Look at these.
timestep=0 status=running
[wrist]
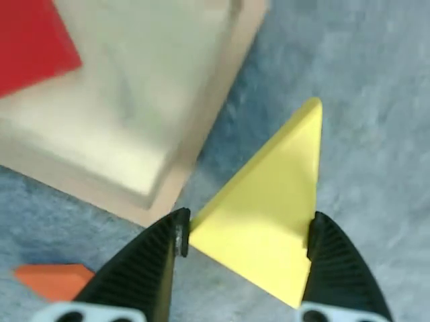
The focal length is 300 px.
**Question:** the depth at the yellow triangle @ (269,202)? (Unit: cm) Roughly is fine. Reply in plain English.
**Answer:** Seen from the camera, the yellow triangle @ (269,202) lies at a depth of 11 centimetres.

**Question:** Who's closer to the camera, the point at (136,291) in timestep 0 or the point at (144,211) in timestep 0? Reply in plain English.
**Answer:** Out of the point at (136,291) in timestep 0 and the point at (144,211) in timestep 0, closest to the camera is the point at (136,291) in timestep 0.

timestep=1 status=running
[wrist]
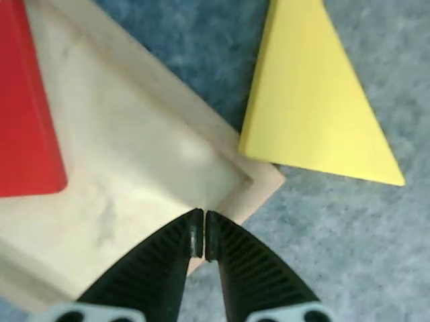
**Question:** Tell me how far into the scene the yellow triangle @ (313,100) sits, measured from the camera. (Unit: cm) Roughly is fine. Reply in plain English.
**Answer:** The estimated depth of the yellow triangle @ (313,100) from the camera is 11 centimetres.

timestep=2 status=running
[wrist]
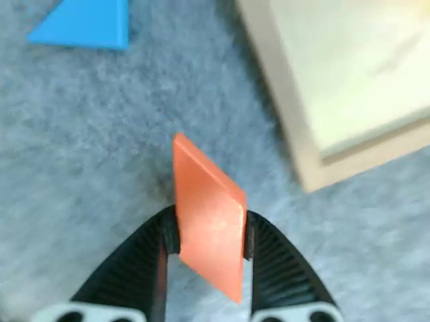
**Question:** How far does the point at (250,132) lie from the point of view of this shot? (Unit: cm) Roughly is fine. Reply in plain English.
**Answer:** In camera coordinates, the point at (250,132) has a depth of 14 centimetres.

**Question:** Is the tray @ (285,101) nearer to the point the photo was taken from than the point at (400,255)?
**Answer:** yep

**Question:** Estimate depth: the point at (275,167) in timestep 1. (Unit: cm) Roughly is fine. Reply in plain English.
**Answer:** Seen from the camera, the point at (275,167) in timestep 1 lies at a depth of 12 centimetres.

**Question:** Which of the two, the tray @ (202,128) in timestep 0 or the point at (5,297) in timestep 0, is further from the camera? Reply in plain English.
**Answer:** Looking at the tray @ (202,128) in timestep 0 and the point at (5,297) in timestep 0, the one further back is the point at (5,297) in timestep 0.

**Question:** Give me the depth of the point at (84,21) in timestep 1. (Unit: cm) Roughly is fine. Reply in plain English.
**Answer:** Seen from the camera, the point at (84,21) in timestep 1 lies at a depth of 10 centimetres.

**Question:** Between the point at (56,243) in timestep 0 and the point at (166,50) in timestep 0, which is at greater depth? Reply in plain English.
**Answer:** From the camera's viewpoint, the farther of the point at (56,243) in timestep 0 and the point at (166,50) in timestep 0 is the point at (56,243) in timestep 0.

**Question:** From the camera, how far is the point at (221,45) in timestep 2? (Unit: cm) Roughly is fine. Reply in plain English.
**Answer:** The point at (221,45) in timestep 2 is at a depth of 12 centimetres.

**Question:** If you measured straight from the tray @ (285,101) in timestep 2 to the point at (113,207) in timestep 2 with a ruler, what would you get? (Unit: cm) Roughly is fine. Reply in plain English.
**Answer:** The 3D distance between the tray @ (285,101) in timestep 2 and the point at (113,207) in timestep 2 comes to 10 centimetres.

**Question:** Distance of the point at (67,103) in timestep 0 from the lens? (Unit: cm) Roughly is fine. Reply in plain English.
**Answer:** The camera's distance to the point at (67,103) in timestep 0 comes out to 14 centimetres.

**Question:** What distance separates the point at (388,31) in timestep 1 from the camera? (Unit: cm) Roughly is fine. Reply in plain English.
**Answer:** From where the picture was taken, the point at (388,31) in timestep 1 is about 11 centimetres away.

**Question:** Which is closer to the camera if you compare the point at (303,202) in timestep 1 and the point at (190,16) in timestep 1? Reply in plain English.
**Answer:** Comparing the point at (303,202) in timestep 1 and the point at (190,16) in timestep 1, the smaller distance from the camera belongs to the point at (190,16) in timestep 1.

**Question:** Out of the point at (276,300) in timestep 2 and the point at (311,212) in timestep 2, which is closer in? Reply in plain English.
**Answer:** Of the two, the point at (276,300) in timestep 2 and the point at (311,212) in timestep 2, the one nearest the camera is the point at (276,300) in timestep 2.

